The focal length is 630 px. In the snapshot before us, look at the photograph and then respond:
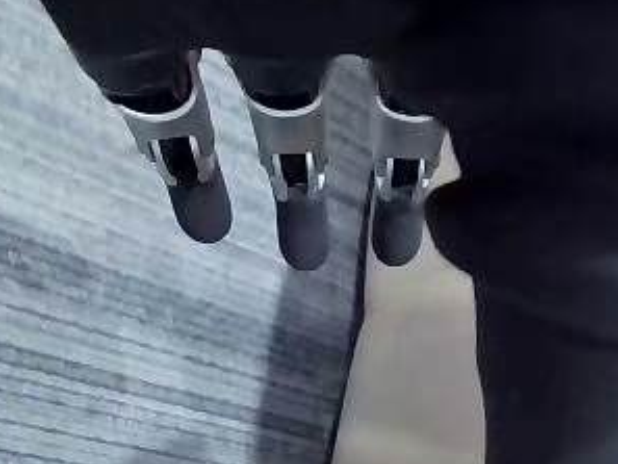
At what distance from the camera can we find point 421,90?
6.5 cm

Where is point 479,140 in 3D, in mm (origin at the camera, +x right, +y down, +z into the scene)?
(16, -9, 60)

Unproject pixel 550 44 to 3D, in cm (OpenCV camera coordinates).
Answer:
(1.9, -1.5, 5.0)

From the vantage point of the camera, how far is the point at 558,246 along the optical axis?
51 mm

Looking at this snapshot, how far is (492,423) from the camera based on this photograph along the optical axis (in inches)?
2.52

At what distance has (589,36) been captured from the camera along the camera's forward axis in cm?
4.8

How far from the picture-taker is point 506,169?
0.058 meters

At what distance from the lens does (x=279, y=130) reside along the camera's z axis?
0.164 meters

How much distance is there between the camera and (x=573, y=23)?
1.91 inches

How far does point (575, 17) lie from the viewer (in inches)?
1.90

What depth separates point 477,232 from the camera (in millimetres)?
59

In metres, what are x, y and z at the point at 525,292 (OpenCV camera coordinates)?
(0.019, 0.005, 0.054)
